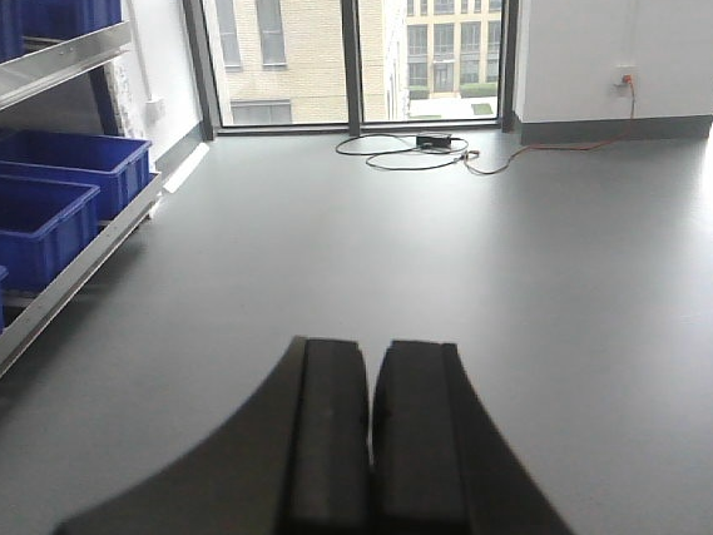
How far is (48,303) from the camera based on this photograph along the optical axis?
160.1cm

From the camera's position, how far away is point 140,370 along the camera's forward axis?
1598mm

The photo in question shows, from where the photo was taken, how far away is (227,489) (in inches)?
3.23

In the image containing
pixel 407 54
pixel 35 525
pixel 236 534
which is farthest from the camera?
pixel 407 54

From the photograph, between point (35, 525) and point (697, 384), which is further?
point (697, 384)

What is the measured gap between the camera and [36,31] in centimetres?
189.0

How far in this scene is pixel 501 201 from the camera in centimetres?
235.0

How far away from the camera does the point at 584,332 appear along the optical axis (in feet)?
5.290

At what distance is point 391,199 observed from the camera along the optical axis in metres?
2.432

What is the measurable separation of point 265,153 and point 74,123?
0.979 m

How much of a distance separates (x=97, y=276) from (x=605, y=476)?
1.612 metres

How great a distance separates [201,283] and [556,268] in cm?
110.9

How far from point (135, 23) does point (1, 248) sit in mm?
1327

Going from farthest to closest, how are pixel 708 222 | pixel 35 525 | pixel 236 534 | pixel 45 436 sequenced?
pixel 708 222 > pixel 45 436 > pixel 35 525 > pixel 236 534

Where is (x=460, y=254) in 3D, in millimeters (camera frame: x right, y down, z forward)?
(338, -41, 2006)

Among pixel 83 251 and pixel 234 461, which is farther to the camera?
pixel 83 251

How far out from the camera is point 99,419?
145.1 cm

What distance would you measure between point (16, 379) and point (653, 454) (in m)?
1.503

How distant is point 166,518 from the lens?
0.247 feet

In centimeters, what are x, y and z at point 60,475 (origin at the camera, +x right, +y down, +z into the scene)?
(-61.8, 43.4, 131.1)

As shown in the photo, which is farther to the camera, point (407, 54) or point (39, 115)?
point (407, 54)

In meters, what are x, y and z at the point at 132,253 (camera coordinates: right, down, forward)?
(-0.786, -0.049, 2.166)

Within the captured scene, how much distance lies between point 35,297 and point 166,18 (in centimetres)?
169.8
